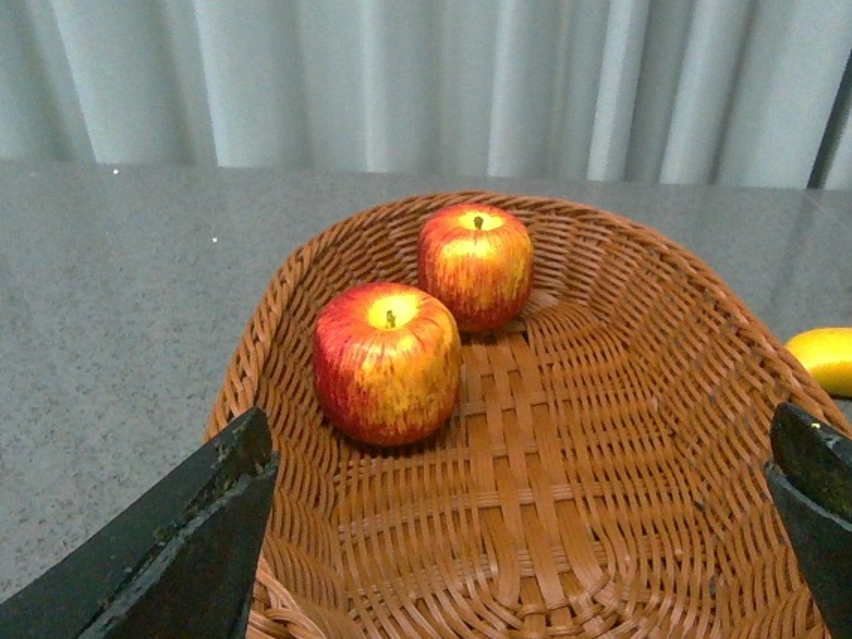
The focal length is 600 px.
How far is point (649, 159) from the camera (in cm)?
66.9
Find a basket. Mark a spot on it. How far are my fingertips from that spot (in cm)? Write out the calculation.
Where the fingertips would meet: at (508, 414), depth ≈ 10.2 cm
Basket: at (587, 497), depth ≈ 26.1 cm
Ahead = object depth - fingertip depth = 26.1 - 10.2 = 15.9 cm
Right of the fingertips ≈ 4.9 cm
Down from the fingertips ≈ 7.0 cm
Total distance = √(ahead² + right² + down²) = √(15.9² + 4.9² + 7.0²) = 18.1 cm
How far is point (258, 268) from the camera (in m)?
0.458
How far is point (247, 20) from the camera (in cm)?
59.3
